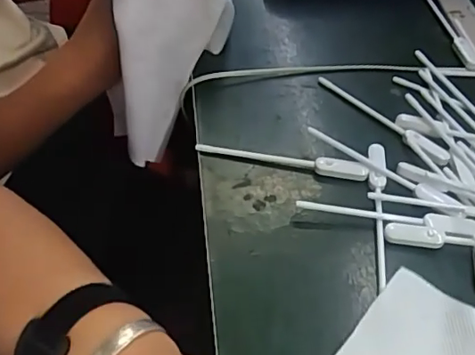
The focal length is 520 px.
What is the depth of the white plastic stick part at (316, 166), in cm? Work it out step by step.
Edge pixels: (196, 145), (369, 174)
Actual span ≈ 14.3 cm
Span in pixels = √((369 − 196)² + (174 − 145)²) = 175 px
Depth = focal length × actual span ÷ span in pixels = 520 × 14.3 ÷ 175 = 42.5 cm
